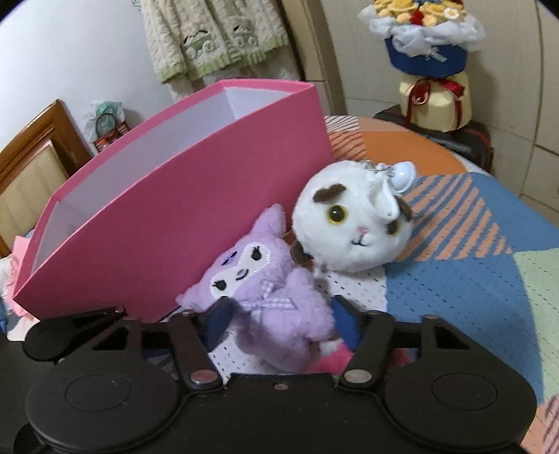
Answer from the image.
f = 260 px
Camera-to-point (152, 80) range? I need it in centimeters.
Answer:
~118.3 cm
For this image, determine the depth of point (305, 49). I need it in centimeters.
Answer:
~91.7 cm
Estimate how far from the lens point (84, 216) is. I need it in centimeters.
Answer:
~28.7 cm
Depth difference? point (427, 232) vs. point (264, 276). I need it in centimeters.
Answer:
~3.0 cm
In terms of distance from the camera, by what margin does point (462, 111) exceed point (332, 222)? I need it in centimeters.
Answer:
~30.3 cm
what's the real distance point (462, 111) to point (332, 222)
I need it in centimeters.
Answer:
~58.7 cm
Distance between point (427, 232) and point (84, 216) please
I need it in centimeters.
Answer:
~40.6 cm
